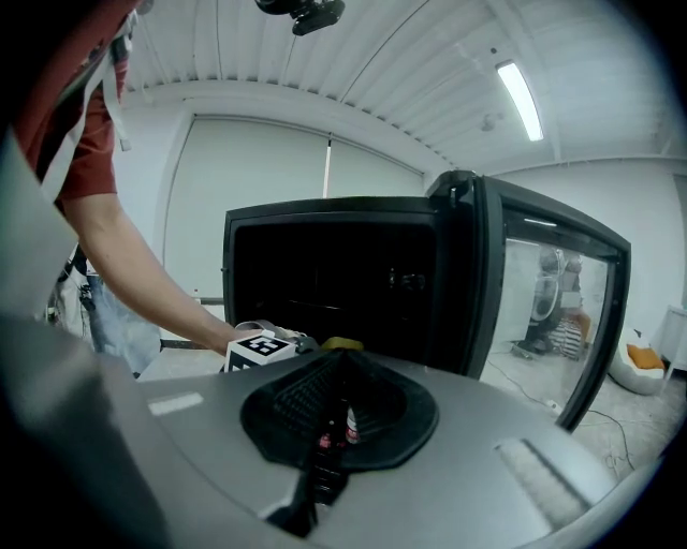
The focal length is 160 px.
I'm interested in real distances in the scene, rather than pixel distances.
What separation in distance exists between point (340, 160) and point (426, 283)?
2.238 metres

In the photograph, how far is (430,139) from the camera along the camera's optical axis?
1938 mm

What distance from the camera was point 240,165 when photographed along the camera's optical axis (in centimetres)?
138.9

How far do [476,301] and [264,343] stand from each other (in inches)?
8.89

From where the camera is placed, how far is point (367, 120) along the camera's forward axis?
66.58 inches

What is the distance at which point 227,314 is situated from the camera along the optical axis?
26.0cm

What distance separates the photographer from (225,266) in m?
0.254

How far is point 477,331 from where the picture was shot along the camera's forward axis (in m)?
0.103

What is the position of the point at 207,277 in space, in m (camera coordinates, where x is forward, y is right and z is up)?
(1.389, -1.437, -0.066)

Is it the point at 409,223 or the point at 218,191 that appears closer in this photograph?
the point at 409,223

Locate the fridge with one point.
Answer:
(321, 268)

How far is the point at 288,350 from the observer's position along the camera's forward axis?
0.584 ft

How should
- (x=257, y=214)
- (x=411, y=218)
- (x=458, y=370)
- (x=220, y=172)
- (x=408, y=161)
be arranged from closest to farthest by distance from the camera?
(x=458, y=370) < (x=411, y=218) < (x=257, y=214) < (x=220, y=172) < (x=408, y=161)

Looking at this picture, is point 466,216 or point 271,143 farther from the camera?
point 271,143

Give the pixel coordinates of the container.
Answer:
[341,342]

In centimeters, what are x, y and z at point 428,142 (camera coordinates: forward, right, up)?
(200.0, 132.5, 205.3)

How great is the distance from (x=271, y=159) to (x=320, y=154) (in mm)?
608

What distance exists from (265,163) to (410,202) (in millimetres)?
1987

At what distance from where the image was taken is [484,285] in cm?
10.0
